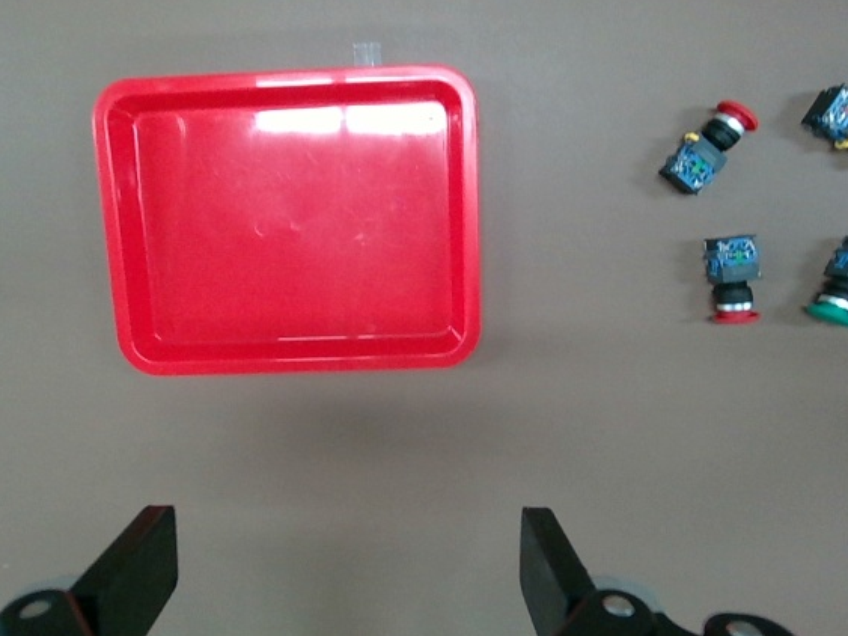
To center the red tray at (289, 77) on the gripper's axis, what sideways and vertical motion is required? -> left: 7.3 cm and up: 22.0 cm
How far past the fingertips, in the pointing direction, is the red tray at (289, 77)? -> approximately 35.0 cm
